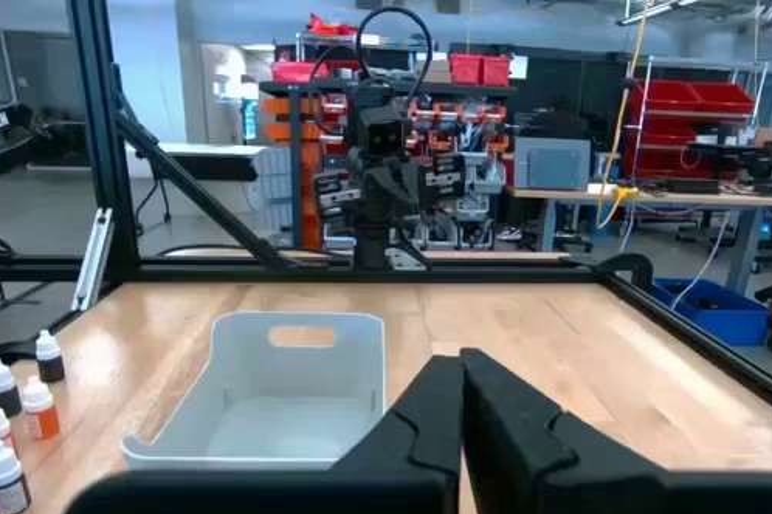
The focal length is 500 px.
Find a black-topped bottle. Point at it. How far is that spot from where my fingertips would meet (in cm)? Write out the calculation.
Where the fingertips would meet: at (458, 366), depth ≈ 10.9 cm
Black-topped bottle: at (47, 347), depth ≈ 45.1 cm
Forward = object depth - fingertip depth = 45.1 - 10.9 = 34.2 cm
Right of the fingertips ≈ -34.0 cm
Down from the fingertips ≈ 4.2 cm
Straight-line distance = √(forward² + right² + down²) = √(34.2² + (-34.0)² + 4.2²) = 48.4 cm
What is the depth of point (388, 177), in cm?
54.9
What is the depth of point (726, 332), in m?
2.465
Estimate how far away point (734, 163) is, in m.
4.251
